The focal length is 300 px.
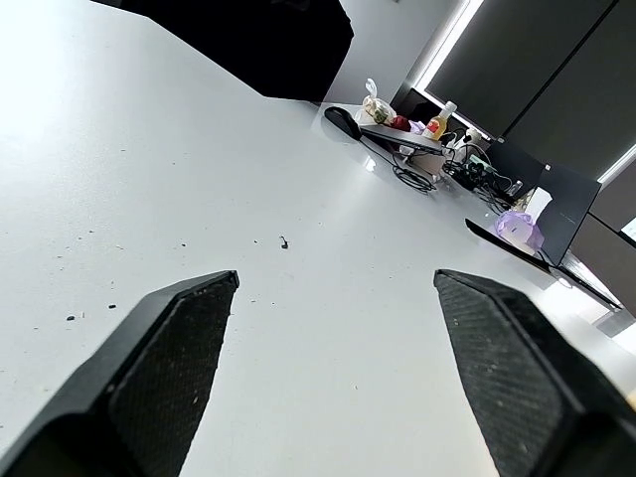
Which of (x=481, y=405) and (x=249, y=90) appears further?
(x=249, y=90)

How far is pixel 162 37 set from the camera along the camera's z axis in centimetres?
47.8

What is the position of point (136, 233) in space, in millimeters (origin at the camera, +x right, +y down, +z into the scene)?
(-109, -14, 171)

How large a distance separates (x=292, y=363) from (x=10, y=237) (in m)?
0.142

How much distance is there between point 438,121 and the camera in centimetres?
110.4

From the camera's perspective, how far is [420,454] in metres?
0.162

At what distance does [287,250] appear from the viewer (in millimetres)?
235

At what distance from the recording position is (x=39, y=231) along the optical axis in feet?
0.465

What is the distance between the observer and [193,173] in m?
0.244

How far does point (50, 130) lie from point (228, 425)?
0.216 m

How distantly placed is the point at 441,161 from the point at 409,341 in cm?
80.9

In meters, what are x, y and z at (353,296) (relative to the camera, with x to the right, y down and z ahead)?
(0.019, 0.030, 0.237)

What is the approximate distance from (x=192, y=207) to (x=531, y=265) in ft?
2.370

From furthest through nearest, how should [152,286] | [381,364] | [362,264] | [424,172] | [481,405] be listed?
1. [424,172]
2. [362,264]
3. [381,364]
4. [152,286]
5. [481,405]

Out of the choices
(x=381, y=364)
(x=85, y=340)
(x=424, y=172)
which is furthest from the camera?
(x=424, y=172)

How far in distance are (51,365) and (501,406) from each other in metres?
0.143

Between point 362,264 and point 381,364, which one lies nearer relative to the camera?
point 381,364

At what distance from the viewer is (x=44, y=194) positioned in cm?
15.8

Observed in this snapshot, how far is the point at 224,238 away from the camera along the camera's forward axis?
0.207m

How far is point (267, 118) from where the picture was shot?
0.456 meters

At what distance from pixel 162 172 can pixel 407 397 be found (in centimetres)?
23.2

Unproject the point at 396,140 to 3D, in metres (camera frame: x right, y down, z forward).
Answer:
(0.176, -0.309, 0.790)

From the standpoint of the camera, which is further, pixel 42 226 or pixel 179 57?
pixel 179 57
